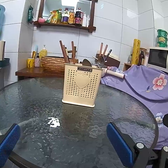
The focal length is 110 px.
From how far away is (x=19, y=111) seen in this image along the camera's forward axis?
0.976 ft

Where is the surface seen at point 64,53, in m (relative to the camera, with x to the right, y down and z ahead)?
(-0.068, -0.113, 0.378)

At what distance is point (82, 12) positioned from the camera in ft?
3.72

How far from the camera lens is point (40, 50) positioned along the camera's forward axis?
1.26m

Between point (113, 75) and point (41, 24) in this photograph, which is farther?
point (41, 24)

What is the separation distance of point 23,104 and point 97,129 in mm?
276

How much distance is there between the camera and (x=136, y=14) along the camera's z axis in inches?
51.93

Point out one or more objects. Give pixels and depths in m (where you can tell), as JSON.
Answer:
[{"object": "cream perforated utensil holder", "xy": [82, 84], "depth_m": 0.401}, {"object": "purple floral cloth", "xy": [160, 88]}, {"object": "microwave", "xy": [164, 59]}, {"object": "round glass table", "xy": [32, 107]}, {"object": "woven basket", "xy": [53, 61], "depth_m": 0.925}]

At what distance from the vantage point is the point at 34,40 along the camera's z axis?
1218 millimetres

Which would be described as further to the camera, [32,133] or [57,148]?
[32,133]

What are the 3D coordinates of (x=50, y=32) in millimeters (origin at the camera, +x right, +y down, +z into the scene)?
(-403, -672, 1228)

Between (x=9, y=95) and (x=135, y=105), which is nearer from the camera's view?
(x=9, y=95)

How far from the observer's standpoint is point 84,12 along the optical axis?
1.23 m

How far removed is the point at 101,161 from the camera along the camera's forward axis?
0.18 meters

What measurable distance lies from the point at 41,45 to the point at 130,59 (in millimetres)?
1218

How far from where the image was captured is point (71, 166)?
0.16m

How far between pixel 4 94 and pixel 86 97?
366 millimetres

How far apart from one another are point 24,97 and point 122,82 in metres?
0.83
